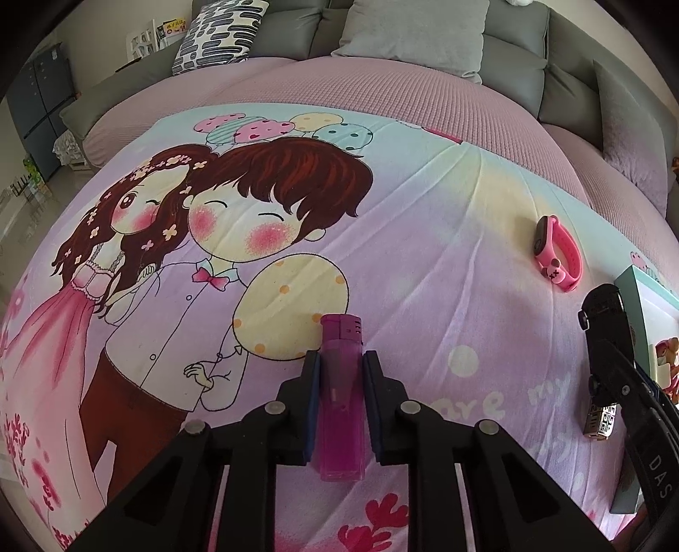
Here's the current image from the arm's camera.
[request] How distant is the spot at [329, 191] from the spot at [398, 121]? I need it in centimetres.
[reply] 17.4 cm
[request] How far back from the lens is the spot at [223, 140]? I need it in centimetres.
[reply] 21.8 cm
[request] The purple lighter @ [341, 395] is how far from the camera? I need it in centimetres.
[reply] 10.3 cm
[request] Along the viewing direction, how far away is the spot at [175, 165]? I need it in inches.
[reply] 7.8 in
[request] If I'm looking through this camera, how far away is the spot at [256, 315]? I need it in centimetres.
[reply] 13.7 cm
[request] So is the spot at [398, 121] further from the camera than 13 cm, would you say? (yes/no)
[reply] yes
